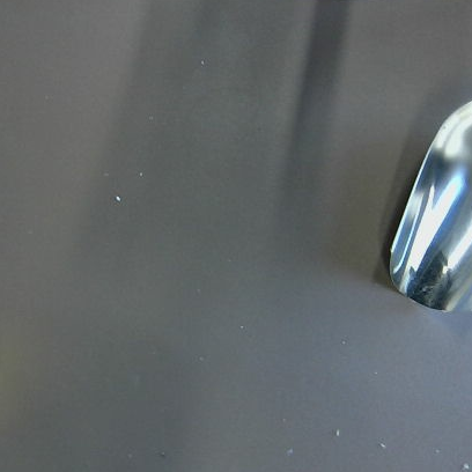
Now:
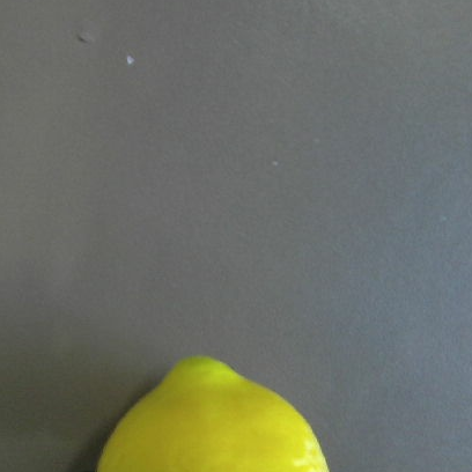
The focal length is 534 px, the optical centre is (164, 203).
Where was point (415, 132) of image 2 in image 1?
[6, 196]
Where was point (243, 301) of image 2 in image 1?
out of view
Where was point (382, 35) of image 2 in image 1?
out of view
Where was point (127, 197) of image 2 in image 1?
out of view
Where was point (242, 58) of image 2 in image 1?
out of view
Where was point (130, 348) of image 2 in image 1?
out of view
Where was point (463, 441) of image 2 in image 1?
[49, 330]
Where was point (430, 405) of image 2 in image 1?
[31, 316]
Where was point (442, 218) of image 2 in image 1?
[24, 230]
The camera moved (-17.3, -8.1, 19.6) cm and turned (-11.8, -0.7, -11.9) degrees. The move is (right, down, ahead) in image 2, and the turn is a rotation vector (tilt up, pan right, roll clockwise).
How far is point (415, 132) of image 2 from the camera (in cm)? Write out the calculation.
In image 1: (6, 196)
Lens distortion: small
Corrected for the turn = (6, 196) rotated by (11.8, 0.7, 11.9) degrees = (25, 52)
Disparity in x = 25 - 415 = -390 px
Pixels from centre = 25 - 164 = -139 px
Depth = (focal length · move right - pixels from centre · move ahead) / disparity = (534 · (-17.3) - (-139) · 19.6) / (-390) = (-9238.2 - (-2724.4)) / (-390) = -6513.8 / (-390) = 16.7 cm
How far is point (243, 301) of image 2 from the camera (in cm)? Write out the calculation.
In image 1: out of view, so can't triangulate
Depth ≈ 16.5 cm
